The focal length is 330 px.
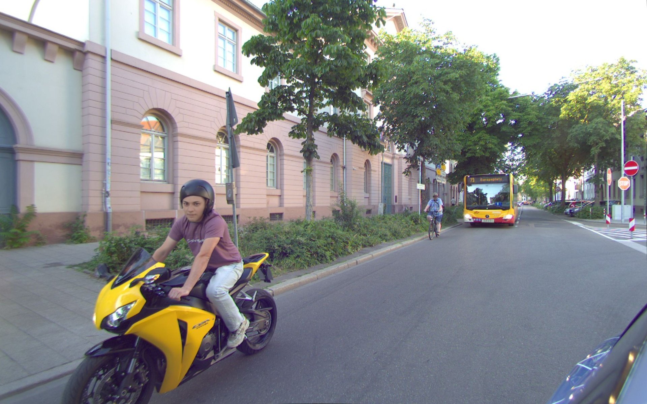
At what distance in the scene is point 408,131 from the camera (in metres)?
17.6

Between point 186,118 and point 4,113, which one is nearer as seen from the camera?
point 4,113

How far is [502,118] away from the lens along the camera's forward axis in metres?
31.6

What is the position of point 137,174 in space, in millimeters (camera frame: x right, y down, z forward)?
(-5792, -725, 10655)

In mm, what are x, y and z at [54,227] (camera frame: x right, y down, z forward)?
(-7176, 775, 9084)

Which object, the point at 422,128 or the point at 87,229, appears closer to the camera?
the point at 87,229

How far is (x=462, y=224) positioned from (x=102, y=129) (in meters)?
19.4

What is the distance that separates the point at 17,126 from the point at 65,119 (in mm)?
1085

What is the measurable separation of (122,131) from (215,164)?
13.5 feet

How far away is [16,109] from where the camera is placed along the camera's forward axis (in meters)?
8.44

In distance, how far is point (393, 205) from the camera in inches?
1230

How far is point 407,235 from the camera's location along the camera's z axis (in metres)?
13.1

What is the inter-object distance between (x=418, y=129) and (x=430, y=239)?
7.68 metres

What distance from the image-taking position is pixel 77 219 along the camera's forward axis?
9.48 meters

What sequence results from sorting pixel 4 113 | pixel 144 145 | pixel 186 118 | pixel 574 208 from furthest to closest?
1. pixel 574 208
2. pixel 186 118
3. pixel 144 145
4. pixel 4 113

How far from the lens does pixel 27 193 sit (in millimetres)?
8633

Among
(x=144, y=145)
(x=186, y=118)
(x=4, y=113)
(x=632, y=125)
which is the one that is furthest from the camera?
(x=632, y=125)

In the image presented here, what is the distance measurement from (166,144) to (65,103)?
124 inches

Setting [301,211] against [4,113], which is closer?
[4,113]

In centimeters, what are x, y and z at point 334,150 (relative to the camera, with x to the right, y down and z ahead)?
(95, -297, 2150)

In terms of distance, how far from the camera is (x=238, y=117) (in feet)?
19.8

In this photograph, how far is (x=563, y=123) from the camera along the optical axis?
28.2 m

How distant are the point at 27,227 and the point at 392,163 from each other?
27.0 m
